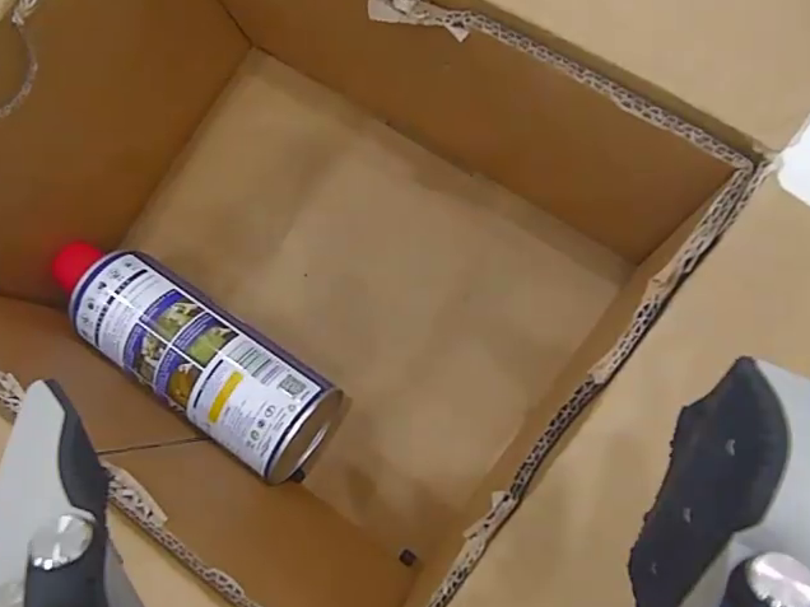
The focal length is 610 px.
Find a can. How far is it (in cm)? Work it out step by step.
Pixel: (259, 402)
Edges: (155, 395), (220, 308)
Apparent size = sqrt((220 - 155)^2 + (395 - 308)^2) = 109 px
Real size ≈ 6.0 cm
Depth = focal length * real size / apparent size = 610 * 6.0 / 109 = 33.6 cm
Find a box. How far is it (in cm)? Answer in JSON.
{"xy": [440, 33], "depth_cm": 24.2}
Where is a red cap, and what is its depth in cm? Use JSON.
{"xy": [78, 257], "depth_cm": 37.1}
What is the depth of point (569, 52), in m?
0.213
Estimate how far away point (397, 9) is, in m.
0.237
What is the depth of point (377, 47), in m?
0.291
